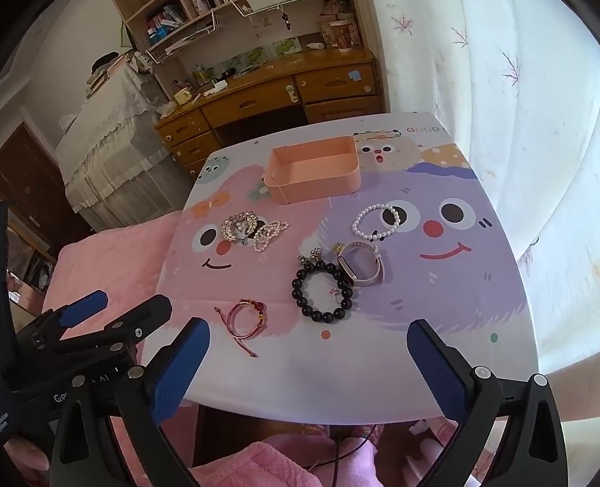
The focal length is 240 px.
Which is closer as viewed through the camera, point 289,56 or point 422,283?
point 422,283

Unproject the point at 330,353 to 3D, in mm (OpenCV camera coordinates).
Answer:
(38, 141, 284)

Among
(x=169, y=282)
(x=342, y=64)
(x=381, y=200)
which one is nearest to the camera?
(x=381, y=200)

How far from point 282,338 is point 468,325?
0.256 meters

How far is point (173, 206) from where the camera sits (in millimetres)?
1461

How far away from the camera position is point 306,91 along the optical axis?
90.7cm

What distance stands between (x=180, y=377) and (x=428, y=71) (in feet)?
2.448

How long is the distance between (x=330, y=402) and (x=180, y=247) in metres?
0.433

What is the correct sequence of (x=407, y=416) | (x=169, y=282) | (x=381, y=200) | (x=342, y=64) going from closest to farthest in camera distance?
(x=407, y=416) < (x=381, y=200) < (x=169, y=282) < (x=342, y=64)

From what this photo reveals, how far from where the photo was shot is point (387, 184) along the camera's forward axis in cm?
41.0

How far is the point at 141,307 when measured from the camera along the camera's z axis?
117 mm

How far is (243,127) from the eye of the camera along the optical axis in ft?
3.810

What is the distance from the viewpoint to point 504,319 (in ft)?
0.732

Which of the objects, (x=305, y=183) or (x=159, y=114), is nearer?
(x=305, y=183)

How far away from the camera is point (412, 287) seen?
0.297 meters

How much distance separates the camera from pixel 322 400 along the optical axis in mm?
252

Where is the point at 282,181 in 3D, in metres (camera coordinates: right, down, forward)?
(-0.036, -0.128, 0.488)

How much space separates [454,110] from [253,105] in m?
0.907

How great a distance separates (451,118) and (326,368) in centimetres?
55.1

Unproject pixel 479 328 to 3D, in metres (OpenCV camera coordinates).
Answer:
(0.234, 0.109, 0.233)

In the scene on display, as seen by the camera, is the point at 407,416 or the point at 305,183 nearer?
the point at 407,416

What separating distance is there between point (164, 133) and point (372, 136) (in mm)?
1201

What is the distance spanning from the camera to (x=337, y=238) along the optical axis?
37.7 centimetres
